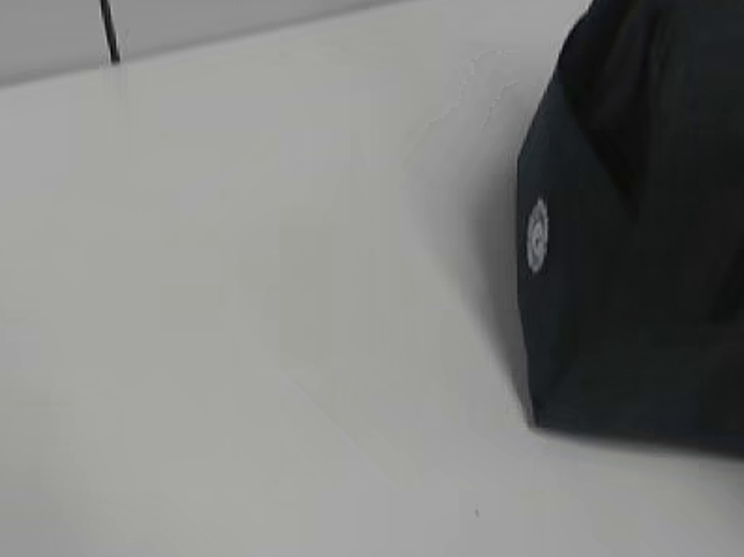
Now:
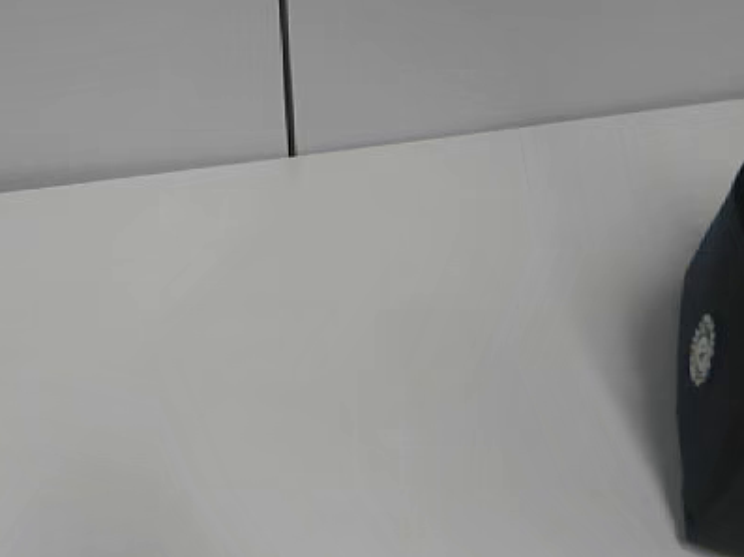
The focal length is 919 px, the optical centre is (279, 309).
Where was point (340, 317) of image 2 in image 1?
[181, 237]
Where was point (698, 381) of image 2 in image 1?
[535, 268]
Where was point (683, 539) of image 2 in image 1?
[532, 423]
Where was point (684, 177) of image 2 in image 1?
[512, 55]
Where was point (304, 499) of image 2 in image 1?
[161, 435]
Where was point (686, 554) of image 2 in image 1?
[536, 438]
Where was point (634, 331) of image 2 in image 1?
[474, 220]
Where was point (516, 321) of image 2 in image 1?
[360, 222]
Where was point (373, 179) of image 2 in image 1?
[203, 82]
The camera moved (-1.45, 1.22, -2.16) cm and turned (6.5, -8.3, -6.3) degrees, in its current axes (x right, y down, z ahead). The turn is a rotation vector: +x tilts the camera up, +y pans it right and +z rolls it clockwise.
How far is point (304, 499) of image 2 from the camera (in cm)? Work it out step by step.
Same point in image 1: (161, 435)
Lens distortion: small
Corrected for the turn = (161, 435) rotated by (-6.5, 8.3, 6.3) degrees = (275, 535)
Shift in y = 535 - 499 = 36 px
Pixels from centre = 535 - 309 = 226 px
Depth = (focal length × move down - pixels from centre × move ahead) / shift = (919 × 1.22 - 226 × (-2.16)) / 36 = (1121.18 - (-488.16)) / 36 = 1609.34 / 36 = 44.7 cm
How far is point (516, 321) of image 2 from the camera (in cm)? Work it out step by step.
Same point in image 1: (360, 222)
Lens distortion: small
Corrected for the turn = (360, 222) rotated by (-6.5, 8.3, 6.3) degrees = (500, 343)
Shift in y = 343 - 321 = 22 px
Pixels from centre = 343 - 309 = 34 px
Depth = (focal length × move down - pixels from centre × move ahead) / shift = (919 × 1.22 - 34 × (-2.16)) / 22 = (1121.18 - (-73.44)) / 22 = 1194.62 / 22 = 54.3 cm
